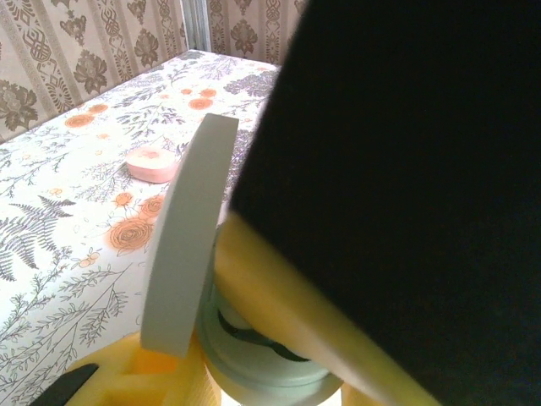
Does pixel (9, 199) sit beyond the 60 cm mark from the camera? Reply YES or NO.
NO
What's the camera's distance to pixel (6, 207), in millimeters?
The camera sees pixel (6, 207) at a depth of 351 mm.
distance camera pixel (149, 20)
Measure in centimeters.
The z-distance from the camera to pixel (149, 20) is 64.6 cm.
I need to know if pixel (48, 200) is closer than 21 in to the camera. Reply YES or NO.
YES
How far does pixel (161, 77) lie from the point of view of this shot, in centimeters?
From where the picture was taken, pixel (161, 77) is about 61.2 cm away.
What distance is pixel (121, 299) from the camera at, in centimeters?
The distance from the camera to pixel (121, 299) is 27.3 cm.
